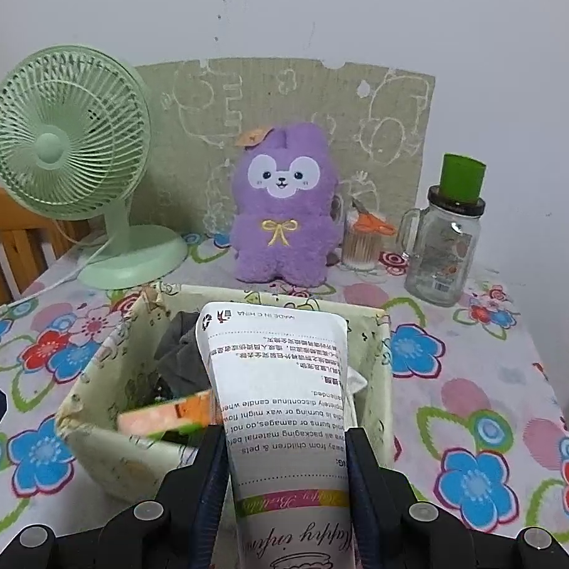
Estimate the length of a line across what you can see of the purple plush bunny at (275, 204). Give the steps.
True size ≈ 12.0 cm
Opposite edges: (236, 204), (330, 204)
Size in pixels = 330 − 236 = 94 px
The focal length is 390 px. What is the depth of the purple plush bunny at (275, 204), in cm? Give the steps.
Distance from the camera = focal length × true size ÷ size in pixels = 390 × 12.0 ÷ 94 = 49.8 cm
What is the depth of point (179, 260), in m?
0.53
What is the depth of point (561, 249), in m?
0.52
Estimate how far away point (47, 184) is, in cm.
34.7
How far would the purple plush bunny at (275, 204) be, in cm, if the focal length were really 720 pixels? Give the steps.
Distance from the camera = focal length × true size ÷ size in pixels = 720 × 12.0 ÷ 94 = 91.9 cm
